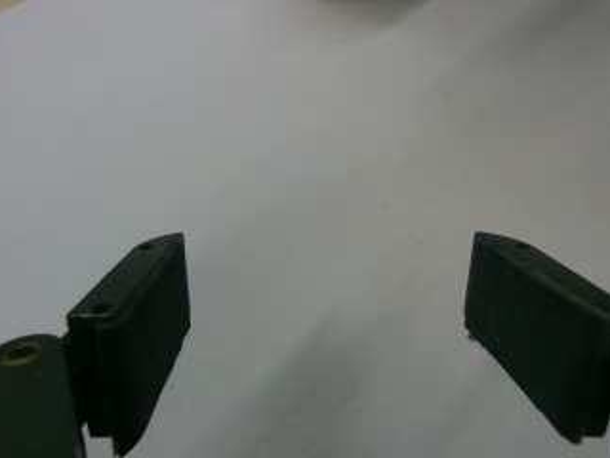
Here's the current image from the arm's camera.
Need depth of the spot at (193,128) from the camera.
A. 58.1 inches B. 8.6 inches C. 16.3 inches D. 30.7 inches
B.
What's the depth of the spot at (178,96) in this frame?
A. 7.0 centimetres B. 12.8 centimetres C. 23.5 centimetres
C.
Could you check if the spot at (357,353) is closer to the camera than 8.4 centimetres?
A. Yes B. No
B.
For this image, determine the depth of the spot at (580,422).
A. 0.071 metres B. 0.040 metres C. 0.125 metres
A.
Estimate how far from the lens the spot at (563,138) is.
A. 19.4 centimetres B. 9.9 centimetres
A.
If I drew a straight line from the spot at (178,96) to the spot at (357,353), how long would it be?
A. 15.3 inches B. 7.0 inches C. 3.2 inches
B.
